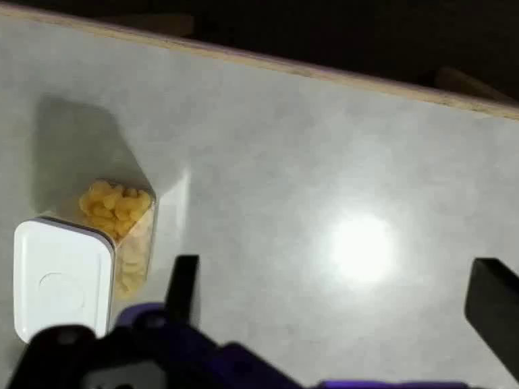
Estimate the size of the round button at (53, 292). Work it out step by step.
Physical size ≈ 4.9 cm
Edge pixels: (38, 292), (82, 292)
Size in pixels = 82 - 38 = 44 px
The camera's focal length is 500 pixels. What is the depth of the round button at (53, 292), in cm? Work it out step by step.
Depth = focal length · physical size / size in pixels = 500 · 4.9 / 44 = 55.7 cm
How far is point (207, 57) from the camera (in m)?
0.56
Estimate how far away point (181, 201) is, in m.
0.64
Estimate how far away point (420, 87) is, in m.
0.54
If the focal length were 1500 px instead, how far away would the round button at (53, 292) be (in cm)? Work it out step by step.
Depth = focal length · physical size / size in pixels = 1500 · 4.9 / 44 = 167.0 cm
